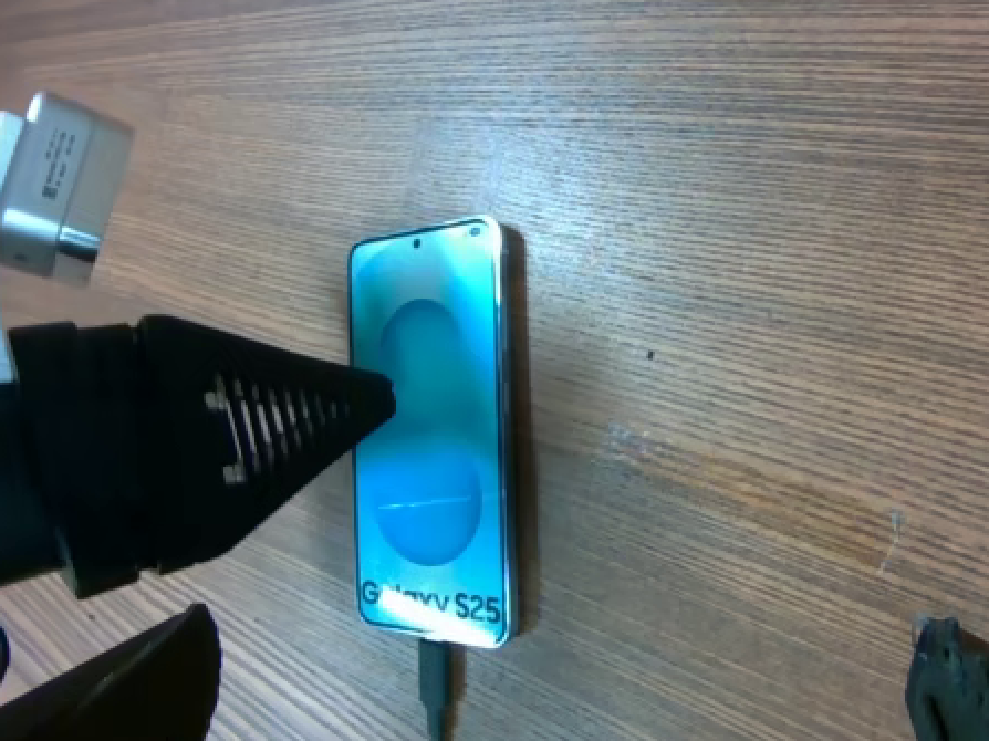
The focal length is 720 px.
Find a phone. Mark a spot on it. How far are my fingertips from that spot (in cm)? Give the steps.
Where the fingertips would meet: at (565, 652), depth ≈ 9.5 cm
Phone: at (428, 326), depth ≈ 25.0 cm
Forward = object depth - fingertip depth = 25.0 - 9.5 = 15.5 cm
Right of the fingertips ≈ -4.8 cm
Down from the fingertips ≈ -5.7 cm
Total distance = sqrt(forward^2 + right^2 + down^2) = sqrt(15.5^2 + (-4.8)^2 + (-5.7)^2) = 17.2 cm
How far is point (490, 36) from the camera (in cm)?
25.0
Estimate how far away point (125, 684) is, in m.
0.07
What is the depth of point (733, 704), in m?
0.21
